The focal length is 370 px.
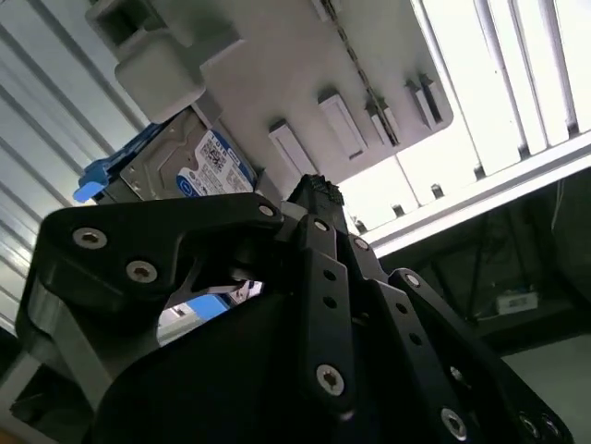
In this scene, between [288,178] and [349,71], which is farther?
[288,178]

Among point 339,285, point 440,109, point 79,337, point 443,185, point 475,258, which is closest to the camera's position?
point 79,337

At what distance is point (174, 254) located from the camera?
0.259ft

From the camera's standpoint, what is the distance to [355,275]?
0.112 meters

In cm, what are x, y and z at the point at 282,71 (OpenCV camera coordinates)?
(-0.9, -11.4, 28.0)

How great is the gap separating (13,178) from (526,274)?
160.2 cm

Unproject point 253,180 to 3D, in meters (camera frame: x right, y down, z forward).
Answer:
(-0.034, -0.033, 0.307)

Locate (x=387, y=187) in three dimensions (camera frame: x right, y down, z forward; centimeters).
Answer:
(8.7, -3.1, 34.1)

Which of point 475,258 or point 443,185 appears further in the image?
point 475,258

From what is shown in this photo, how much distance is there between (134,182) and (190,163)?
2.24 inches

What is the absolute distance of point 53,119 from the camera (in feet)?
1.025

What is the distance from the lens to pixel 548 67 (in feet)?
0.922

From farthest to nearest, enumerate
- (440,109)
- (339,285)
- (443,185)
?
(443,185) → (440,109) → (339,285)

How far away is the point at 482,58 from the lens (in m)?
0.279

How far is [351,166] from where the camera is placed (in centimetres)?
32.0

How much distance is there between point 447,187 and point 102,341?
0.330 metres

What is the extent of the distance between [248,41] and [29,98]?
194 millimetres

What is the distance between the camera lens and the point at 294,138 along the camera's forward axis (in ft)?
0.985

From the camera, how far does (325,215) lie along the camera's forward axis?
13.9 centimetres

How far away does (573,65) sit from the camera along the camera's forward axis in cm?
27.9

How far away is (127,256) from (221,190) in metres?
0.180

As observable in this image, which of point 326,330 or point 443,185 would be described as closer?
point 326,330

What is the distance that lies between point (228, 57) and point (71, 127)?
0.155 metres
